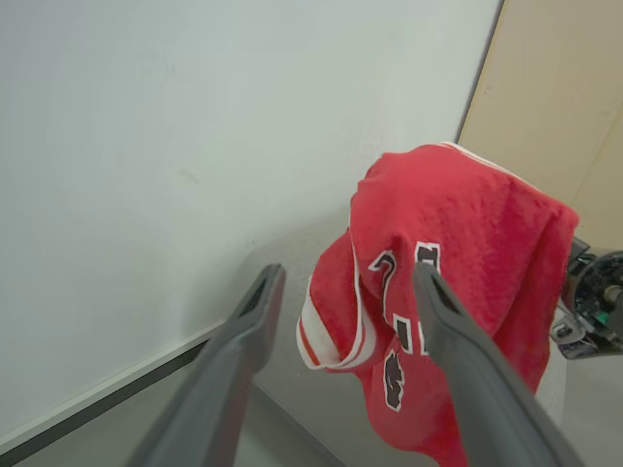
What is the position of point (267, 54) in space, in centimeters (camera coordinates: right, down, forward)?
(-8.0, -32.8, 59.9)

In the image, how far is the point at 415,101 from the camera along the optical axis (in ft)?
3.539

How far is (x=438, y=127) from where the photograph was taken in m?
1.333

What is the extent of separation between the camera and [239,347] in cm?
7.7

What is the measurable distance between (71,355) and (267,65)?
0.607 metres

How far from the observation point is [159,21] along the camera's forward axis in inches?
17.95

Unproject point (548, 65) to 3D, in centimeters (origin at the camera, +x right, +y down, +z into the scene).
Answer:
(90.4, -65.0, 113.1)

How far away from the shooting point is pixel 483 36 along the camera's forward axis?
1.338 meters

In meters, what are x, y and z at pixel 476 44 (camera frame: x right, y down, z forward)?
(0.709, -0.818, 1.313)

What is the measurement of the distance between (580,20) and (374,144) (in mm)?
906

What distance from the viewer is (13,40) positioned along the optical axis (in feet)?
1.169

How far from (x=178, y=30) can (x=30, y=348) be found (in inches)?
20.29

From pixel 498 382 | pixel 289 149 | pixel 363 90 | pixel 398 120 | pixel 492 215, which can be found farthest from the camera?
pixel 398 120

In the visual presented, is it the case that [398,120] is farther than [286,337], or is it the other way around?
[398,120]

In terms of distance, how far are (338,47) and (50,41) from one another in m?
0.533

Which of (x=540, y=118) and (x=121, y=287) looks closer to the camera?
(x=121, y=287)

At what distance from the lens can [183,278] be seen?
65.0 cm

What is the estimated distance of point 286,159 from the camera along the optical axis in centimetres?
74.0

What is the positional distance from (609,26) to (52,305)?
1722 millimetres

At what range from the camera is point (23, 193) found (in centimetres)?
41.3

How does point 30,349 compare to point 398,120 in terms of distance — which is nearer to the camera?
point 30,349

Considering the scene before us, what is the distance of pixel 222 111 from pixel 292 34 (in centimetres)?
20.8

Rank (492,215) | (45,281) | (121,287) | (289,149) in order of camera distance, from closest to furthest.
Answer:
1. (492,215)
2. (45,281)
3. (121,287)
4. (289,149)
